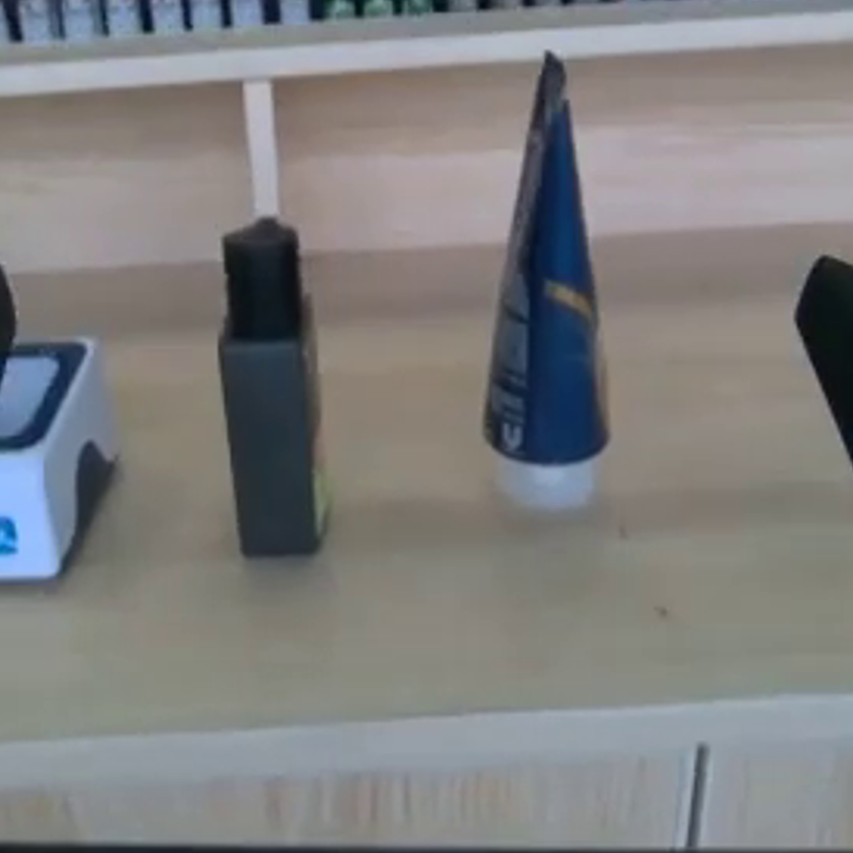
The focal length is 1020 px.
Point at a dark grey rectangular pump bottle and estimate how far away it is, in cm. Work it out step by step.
Position in the image: (269, 412)
Endpoints: (255, 223), (285, 554)
Size in the image = sqrt((285 - 255)^2 + (554 - 223)^2) = 332 px
Actual size: about 14.1 cm
Depth = focal length * actual size / size in the image = 1020 * 14.1 / 332 = 43.3 cm
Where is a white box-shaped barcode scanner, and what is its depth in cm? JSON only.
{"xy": [48, 449], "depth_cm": 41.6}
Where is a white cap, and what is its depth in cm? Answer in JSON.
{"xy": [549, 487], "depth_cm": 43.8}
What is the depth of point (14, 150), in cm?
77.5
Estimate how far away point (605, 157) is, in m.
0.77
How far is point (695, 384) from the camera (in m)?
0.57
